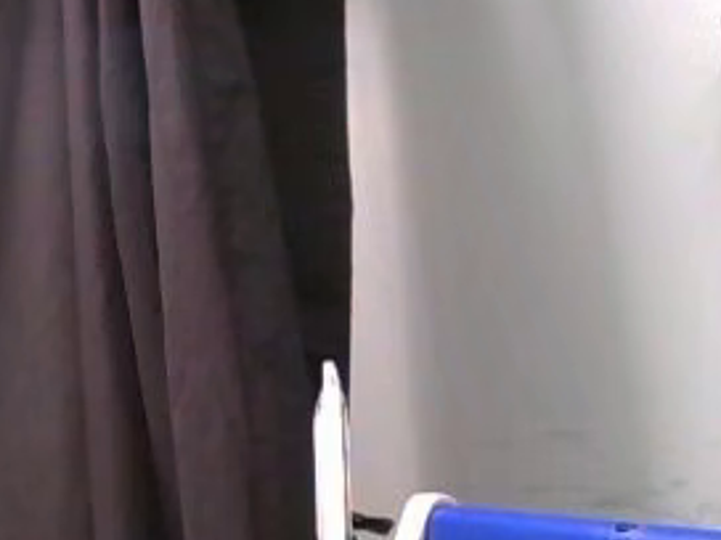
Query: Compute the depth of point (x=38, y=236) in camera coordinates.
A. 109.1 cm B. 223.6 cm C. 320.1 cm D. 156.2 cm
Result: A.
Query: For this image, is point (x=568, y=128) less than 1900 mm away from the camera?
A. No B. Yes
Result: B.
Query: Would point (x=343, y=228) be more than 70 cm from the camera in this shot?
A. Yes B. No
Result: A.
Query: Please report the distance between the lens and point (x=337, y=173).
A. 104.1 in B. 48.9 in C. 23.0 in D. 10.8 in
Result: B.
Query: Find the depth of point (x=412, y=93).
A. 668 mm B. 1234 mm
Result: B.
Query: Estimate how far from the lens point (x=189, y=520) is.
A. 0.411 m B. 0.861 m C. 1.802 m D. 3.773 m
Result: B.
